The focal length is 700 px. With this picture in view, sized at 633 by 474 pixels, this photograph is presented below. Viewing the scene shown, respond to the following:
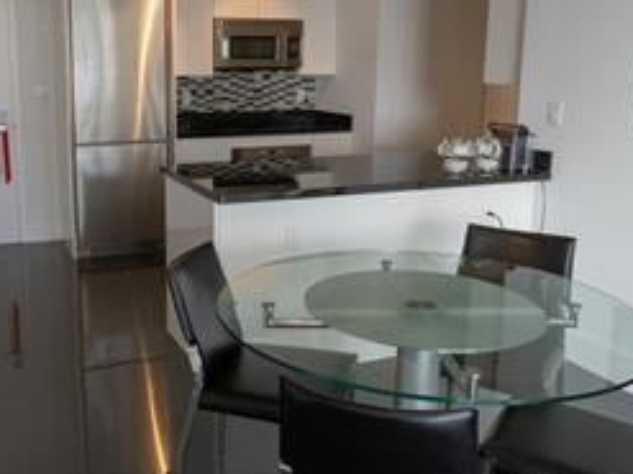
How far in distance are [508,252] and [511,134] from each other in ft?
3.31

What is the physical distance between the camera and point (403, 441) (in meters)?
1.50

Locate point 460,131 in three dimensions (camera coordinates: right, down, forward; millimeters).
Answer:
(1069, -823, 5571)

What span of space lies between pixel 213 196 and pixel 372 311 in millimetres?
978

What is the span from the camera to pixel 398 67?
5.17 meters

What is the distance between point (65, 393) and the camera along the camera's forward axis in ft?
9.72

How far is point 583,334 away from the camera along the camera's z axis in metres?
2.29

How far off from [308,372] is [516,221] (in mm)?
2118

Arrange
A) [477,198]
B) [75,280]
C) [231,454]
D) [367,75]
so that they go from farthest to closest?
[367,75]
[75,280]
[477,198]
[231,454]

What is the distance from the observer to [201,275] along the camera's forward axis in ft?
7.98

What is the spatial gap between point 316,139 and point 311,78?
2.60 ft

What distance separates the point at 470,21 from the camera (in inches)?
209

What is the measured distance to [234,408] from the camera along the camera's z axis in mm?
2132

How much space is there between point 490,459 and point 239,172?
1812 millimetres

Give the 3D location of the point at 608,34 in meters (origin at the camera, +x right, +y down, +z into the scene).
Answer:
(1.27, -0.91, 3.27)

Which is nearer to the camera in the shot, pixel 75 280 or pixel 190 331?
pixel 190 331

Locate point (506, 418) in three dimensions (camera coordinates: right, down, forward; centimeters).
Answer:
(52, 51, 211)

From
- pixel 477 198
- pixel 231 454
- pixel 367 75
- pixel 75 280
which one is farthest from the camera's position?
pixel 367 75

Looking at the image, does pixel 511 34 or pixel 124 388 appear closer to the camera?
pixel 124 388

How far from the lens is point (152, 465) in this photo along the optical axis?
2.52m

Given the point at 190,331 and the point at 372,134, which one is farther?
the point at 372,134

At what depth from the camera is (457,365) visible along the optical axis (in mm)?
2125

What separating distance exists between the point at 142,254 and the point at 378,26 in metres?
2.39
